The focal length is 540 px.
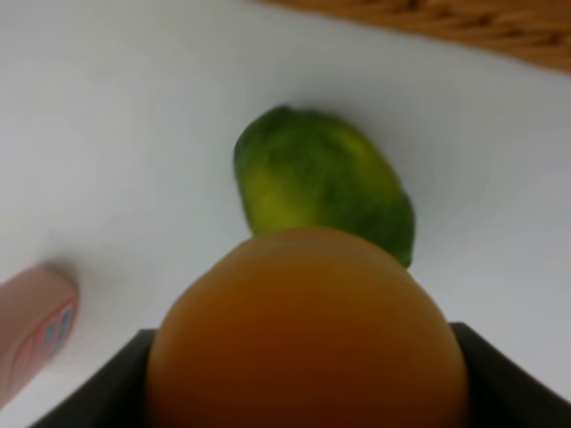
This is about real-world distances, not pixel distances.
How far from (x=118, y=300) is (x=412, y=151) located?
15.3 centimetres

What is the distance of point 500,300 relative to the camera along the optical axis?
0.263 metres

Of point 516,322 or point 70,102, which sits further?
point 516,322

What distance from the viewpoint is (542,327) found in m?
0.266

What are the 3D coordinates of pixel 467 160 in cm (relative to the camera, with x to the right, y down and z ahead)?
(8.5, -2.6, 25.0)

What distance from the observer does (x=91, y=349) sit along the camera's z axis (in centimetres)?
10.5

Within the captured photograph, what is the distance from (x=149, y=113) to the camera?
0.776 feet

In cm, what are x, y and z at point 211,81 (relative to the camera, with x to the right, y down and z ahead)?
(-3.1, -6.0, 23.6)

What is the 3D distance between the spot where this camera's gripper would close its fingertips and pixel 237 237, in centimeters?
13.3

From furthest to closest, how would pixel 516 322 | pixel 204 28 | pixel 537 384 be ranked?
pixel 516 322, pixel 204 28, pixel 537 384

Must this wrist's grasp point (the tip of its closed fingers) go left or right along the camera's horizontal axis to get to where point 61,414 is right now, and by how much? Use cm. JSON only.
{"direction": "left", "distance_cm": 4.4}

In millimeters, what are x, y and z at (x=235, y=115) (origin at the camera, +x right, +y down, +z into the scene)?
(-22, -46, 239)

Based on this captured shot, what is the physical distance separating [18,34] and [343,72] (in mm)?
139

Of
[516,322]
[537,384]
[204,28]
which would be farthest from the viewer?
[516,322]

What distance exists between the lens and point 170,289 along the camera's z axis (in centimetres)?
25.2

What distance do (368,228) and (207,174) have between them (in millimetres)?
83

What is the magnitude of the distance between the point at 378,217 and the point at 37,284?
145mm

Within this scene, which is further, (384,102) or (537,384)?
(384,102)

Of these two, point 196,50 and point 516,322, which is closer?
point 196,50

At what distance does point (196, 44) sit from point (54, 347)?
14.4 centimetres

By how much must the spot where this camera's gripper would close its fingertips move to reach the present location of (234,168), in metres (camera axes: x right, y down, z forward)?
(-0.025, -0.052, 0.105)

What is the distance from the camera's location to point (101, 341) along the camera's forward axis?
110mm

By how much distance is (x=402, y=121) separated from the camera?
245 millimetres

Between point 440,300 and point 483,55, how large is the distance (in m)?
0.115

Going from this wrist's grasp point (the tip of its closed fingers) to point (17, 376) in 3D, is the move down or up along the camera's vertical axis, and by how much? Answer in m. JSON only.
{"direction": "down", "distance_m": 0.028}

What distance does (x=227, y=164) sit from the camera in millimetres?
242

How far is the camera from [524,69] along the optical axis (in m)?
0.245
